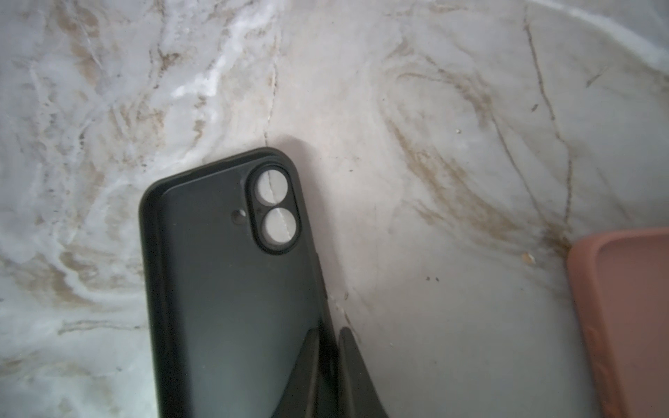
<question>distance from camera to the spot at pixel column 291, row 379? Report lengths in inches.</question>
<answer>2.7in.</answer>
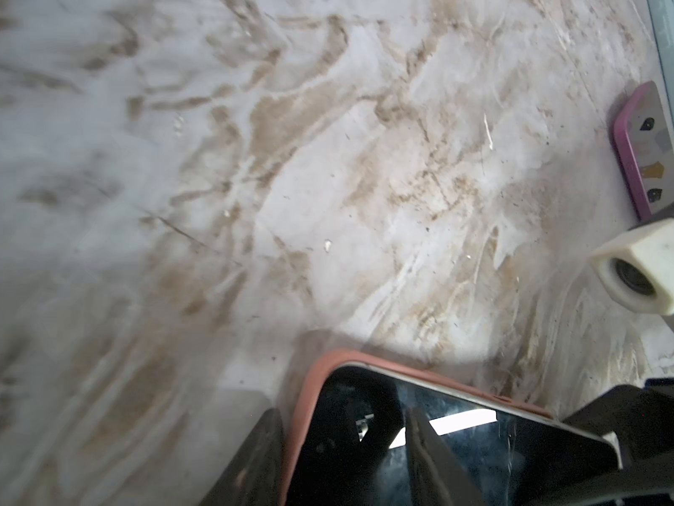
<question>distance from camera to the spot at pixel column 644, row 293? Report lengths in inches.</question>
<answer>4.7in.</answer>
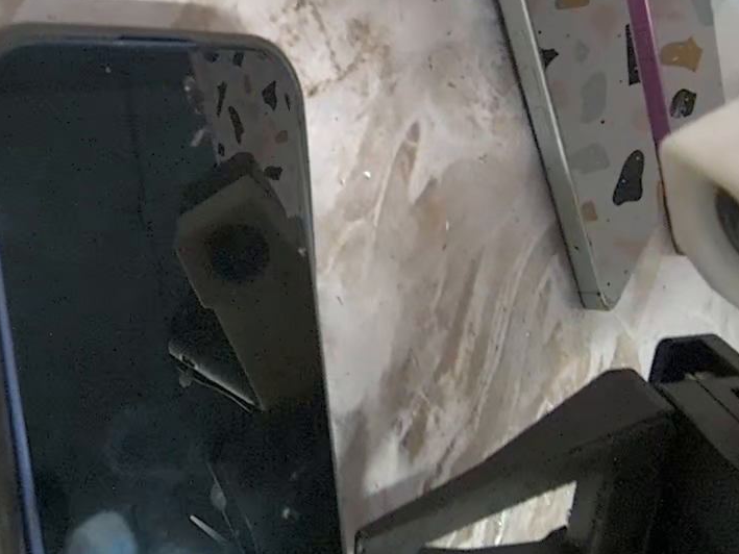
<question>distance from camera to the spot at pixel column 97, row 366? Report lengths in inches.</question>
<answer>4.5in.</answer>
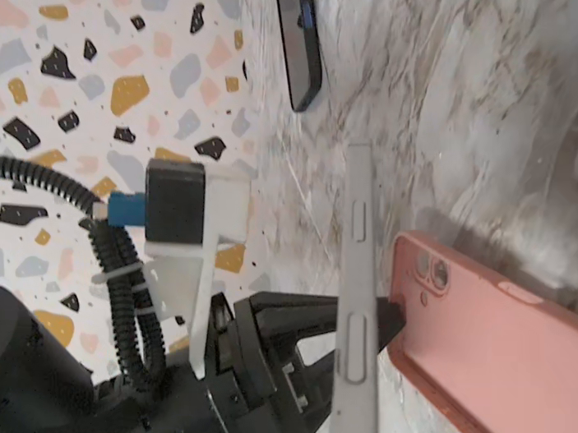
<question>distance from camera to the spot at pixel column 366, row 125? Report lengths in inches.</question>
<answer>14.5in.</answer>
